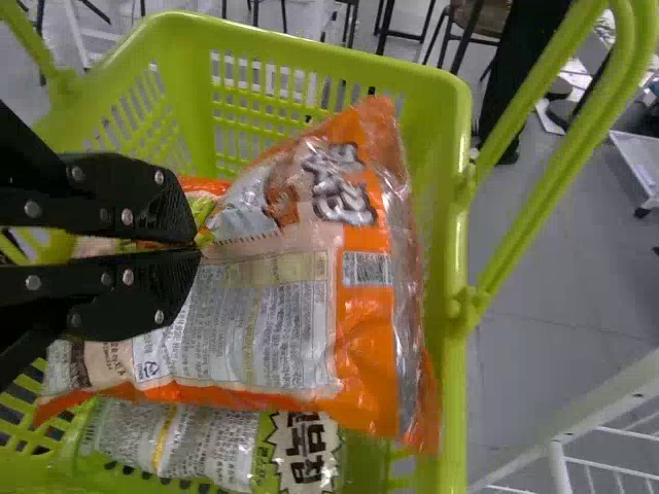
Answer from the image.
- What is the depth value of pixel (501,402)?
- 107.9 centimeters
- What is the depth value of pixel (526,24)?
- 148.7 centimeters
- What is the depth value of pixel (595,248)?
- 153.2 centimeters
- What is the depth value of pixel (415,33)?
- 256.8 centimeters
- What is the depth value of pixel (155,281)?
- 14.8 centimeters
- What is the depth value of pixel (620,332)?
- 127.9 centimeters
